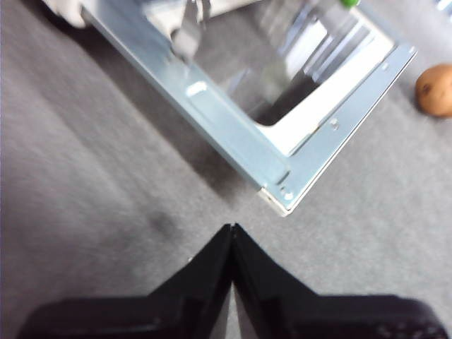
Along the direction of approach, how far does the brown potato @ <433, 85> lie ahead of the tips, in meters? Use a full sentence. Along where the gripper points, the separation between its tips and the brown potato @ <433, 85> is 0.268 m.
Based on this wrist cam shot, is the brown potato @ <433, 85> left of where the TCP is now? no
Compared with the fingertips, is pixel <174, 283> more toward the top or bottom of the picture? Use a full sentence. Pixel <174, 283> is nearer the bottom of the picture than the fingertips.
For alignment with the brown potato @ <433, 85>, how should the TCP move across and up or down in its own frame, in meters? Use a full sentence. To line the gripper up with the brown potato @ <433, 85> in its own frame, it should move 0.227 m to the right and 0.034 m up.
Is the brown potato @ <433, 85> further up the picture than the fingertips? Yes.
